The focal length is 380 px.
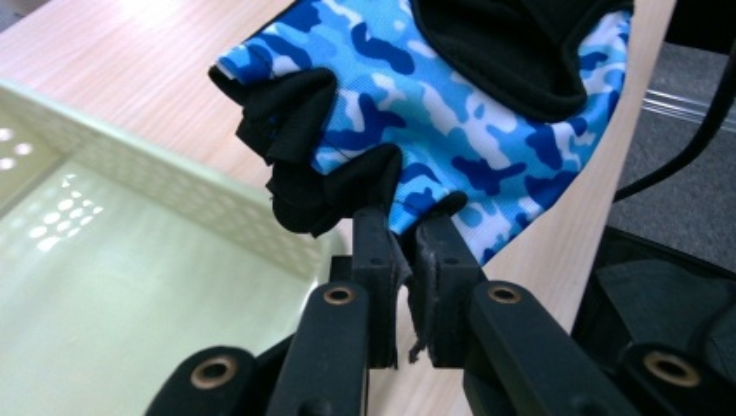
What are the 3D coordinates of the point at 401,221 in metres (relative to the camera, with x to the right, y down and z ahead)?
(0.008, 0.003, 0.094)

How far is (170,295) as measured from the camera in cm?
23.2

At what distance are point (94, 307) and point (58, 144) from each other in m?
0.135

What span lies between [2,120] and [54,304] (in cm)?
13.7

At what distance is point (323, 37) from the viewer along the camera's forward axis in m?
0.082

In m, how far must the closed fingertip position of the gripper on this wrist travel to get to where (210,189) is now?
0.122

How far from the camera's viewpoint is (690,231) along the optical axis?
991 millimetres

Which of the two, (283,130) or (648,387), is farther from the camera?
(283,130)

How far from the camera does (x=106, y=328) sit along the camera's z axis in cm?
22.4

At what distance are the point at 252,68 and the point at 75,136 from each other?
23.1 cm

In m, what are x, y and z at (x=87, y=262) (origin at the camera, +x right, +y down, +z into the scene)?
(-0.186, 0.036, 0.248)

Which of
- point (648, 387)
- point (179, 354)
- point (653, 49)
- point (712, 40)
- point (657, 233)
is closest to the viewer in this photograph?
point (648, 387)

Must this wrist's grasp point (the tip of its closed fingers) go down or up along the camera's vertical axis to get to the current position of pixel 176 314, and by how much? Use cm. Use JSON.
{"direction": "down", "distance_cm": 5.7}

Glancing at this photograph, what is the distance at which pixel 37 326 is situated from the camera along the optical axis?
228 millimetres

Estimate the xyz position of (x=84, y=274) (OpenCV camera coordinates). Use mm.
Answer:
(-186, 44, 244)

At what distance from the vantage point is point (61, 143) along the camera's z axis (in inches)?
10.78

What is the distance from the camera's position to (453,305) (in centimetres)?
7.4

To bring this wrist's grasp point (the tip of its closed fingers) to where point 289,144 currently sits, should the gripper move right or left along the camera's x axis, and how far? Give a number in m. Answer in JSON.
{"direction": "left", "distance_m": 0.028}

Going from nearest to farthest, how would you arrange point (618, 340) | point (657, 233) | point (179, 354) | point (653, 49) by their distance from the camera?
point (179, 354) → point (618, 340) → point (653, 49) → point (657, 233)

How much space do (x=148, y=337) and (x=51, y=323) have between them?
0.065 m

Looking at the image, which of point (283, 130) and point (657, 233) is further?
point (657, 233)

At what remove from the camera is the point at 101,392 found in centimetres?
20.6

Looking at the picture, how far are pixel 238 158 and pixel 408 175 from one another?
218 millimetres

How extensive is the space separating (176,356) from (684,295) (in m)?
0.366

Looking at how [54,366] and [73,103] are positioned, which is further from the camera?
[73,103]

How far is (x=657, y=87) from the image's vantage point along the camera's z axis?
4.125 ft

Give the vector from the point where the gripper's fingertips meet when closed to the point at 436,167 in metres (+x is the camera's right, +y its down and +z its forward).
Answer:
(0.008, -0.018, -0.017)
